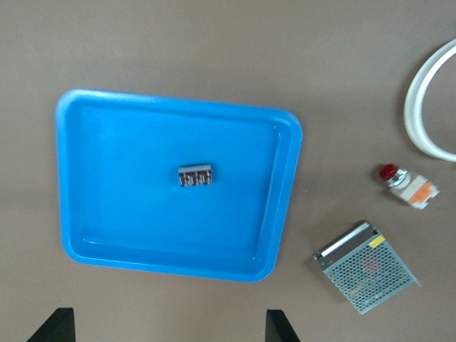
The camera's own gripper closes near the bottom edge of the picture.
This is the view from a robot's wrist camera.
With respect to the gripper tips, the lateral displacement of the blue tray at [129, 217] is 0.086m left.
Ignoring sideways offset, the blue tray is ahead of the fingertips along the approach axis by 0.352m.
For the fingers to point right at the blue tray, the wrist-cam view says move up.
